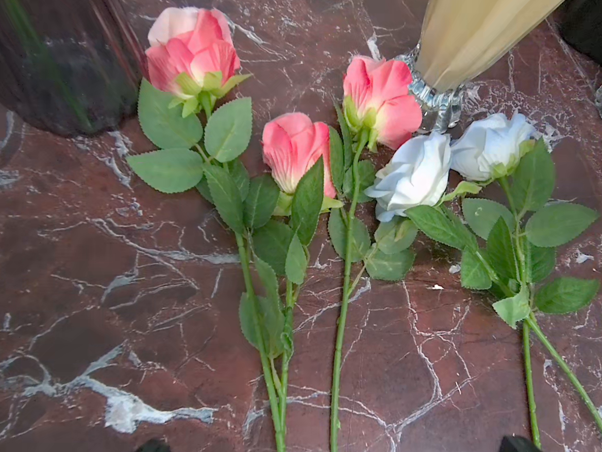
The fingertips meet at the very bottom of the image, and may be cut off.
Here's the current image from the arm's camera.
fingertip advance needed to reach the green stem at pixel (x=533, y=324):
0.188 m
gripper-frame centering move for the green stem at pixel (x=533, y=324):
Right: 0.177 m, then down: 0.104 m
